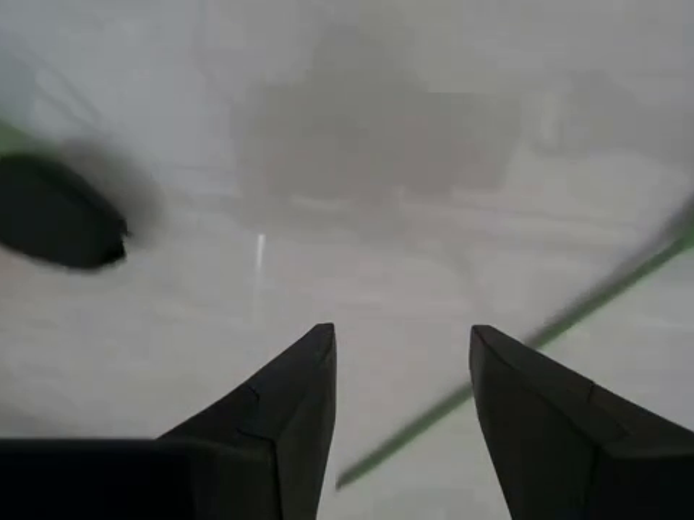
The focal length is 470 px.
**With a barrier placed midway between the thin green stem at (648, 267) and the dark bud at (45, 213), which side of it in the image, right or left, would the arm reach to grab the thin green stem at (648, 267)? Format: JSON**
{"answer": "right"}

**Which appears later when sweeping across the photo from right to left, the thin green stem at (648, 267) or the dark bud at (45, 213)? Format: JSON**
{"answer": "the dark bud"}

